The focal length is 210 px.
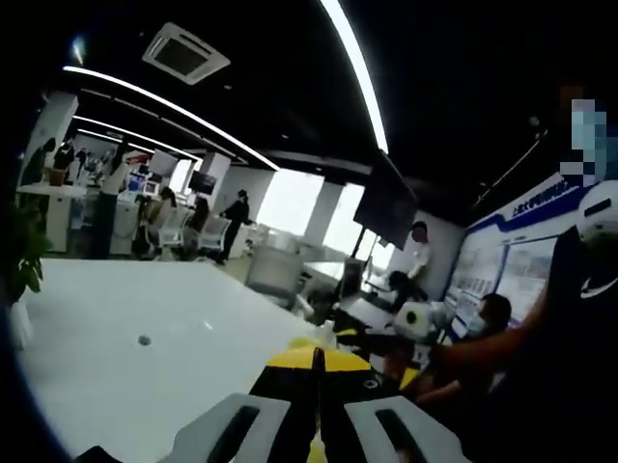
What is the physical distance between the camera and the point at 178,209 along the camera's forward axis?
2159mm

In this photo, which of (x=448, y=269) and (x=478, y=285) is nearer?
(x=478, y=285)

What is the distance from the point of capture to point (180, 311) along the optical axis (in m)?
0.589

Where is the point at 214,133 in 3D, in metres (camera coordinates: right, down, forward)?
(-2.756, -3.127, 4.172)

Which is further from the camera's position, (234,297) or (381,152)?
(234,297)

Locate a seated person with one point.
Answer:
[488, 323]

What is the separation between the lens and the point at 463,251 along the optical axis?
11.439 feet

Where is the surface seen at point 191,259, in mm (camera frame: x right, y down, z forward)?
(-2183, 124, 2993)

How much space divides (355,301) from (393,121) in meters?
2.447

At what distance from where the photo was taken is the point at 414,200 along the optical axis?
1.184 meters

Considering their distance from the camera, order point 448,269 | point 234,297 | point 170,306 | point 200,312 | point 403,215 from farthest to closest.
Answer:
point 448,269 > point 403,215 > point 234,297 > point 200,312 > point 170,306

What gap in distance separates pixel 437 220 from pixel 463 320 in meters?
2.646

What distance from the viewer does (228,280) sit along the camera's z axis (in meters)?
1.063

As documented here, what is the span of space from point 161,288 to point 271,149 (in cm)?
482.4

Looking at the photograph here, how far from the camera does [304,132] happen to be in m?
3.496

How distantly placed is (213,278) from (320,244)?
4.207 meters

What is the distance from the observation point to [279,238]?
14.831ft

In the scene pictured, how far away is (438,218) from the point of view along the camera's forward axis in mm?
4115
